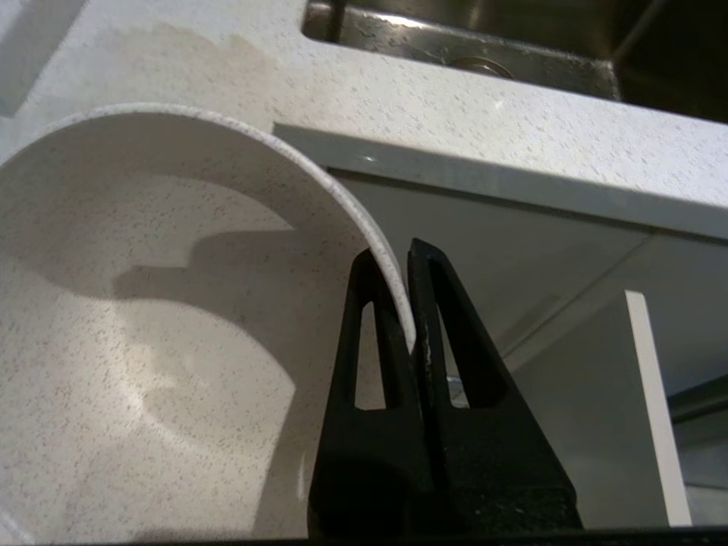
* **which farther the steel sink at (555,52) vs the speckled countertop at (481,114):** steel sink
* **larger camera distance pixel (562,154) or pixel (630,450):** pixel (562,154)
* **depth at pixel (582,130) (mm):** 454
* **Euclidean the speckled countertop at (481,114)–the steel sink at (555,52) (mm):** 511
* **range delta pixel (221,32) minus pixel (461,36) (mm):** -359
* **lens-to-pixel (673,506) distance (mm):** 331
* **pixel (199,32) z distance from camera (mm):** 468
